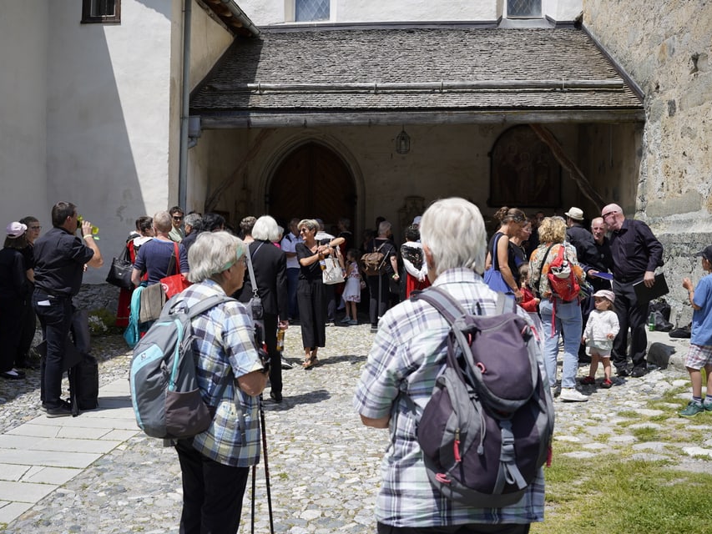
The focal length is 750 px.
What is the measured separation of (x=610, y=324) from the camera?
716 cm

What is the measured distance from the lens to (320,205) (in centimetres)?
1658

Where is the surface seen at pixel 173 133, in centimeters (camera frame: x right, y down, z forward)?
(-288, -210, 1183)

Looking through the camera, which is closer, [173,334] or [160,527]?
[173,334]

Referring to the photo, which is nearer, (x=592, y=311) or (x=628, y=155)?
(x=592, y=311)

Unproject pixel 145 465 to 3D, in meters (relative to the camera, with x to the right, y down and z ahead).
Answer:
(-1.37, 1.29, 4.88)

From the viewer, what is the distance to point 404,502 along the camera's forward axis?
7.05ft

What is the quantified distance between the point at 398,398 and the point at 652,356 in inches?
267

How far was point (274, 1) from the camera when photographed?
16591 mm

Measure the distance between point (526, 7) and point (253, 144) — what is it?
289 inches

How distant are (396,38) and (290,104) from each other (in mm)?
4339

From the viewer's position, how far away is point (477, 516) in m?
2.13

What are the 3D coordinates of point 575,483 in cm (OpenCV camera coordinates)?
(131, 129, 453)

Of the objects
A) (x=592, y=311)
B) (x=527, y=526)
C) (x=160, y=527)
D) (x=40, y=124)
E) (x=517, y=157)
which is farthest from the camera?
(x=517, y=157)

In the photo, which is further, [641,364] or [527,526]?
[641,364]

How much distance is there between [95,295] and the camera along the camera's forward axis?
11.4m

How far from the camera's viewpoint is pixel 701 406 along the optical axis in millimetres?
6125

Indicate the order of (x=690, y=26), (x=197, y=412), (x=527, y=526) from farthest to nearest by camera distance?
(x=690, y=26) > (x=197, y=412) > (x=527, y=526)

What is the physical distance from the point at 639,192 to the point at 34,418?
360 inches

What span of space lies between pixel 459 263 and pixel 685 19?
8.97m

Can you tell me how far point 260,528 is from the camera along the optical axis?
12.7 feet

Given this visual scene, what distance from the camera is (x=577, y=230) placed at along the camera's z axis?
817 cm

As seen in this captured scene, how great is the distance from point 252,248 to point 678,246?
5736mm
